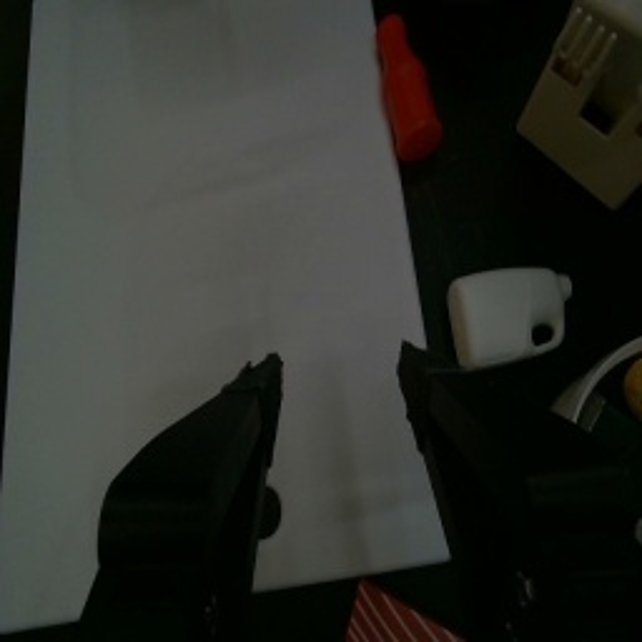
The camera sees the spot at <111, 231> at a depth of 268 millimeters.
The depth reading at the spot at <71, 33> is 315 millimeters.
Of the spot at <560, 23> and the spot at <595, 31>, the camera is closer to the spot at <595, 31>.
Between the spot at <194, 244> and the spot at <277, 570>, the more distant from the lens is the spot at <194, 244>.
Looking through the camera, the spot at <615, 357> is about 178 millimeters away.
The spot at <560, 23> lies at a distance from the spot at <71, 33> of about 379 millimeters.
